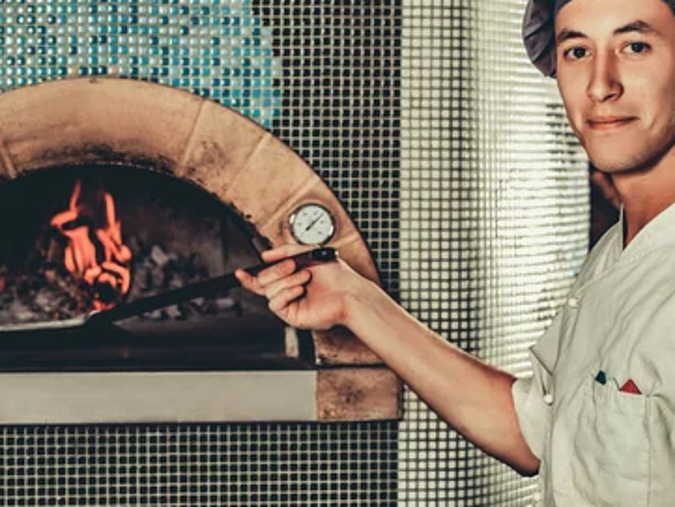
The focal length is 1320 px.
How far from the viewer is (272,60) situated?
3.56 metres

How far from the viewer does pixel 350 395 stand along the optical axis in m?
3.54

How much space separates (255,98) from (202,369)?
0.74 meters

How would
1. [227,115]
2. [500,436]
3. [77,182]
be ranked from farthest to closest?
[77,182], [227,115], [500,436]

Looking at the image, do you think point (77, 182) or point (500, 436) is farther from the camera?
point (77, 182)

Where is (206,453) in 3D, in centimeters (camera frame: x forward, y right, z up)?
(355, -35, -54)

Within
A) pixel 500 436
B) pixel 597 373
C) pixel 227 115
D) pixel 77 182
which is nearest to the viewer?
pixel 597 373

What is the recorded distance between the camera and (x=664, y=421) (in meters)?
2.02

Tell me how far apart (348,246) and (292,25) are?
61 centimetres

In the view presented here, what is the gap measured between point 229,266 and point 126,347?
74cm

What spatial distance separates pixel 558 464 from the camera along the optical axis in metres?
2.17

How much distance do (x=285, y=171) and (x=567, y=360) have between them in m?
1.44

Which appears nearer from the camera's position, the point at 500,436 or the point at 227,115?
the point at 500,436

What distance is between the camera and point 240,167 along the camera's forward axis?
3.50 m

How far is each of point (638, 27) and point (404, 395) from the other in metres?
1.63

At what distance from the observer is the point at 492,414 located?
8.37 feet

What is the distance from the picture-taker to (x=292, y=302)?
276 centimetres

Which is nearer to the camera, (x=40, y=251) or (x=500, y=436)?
(x=500, y=436)

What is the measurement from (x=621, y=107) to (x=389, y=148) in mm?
1473

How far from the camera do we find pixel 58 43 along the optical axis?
3.50m

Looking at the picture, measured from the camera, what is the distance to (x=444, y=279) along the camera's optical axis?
359 centimetres

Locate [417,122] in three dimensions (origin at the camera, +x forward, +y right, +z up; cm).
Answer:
(359, 22, 35)

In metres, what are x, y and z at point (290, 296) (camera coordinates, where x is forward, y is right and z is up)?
(2.72, -0.10, -0.09)
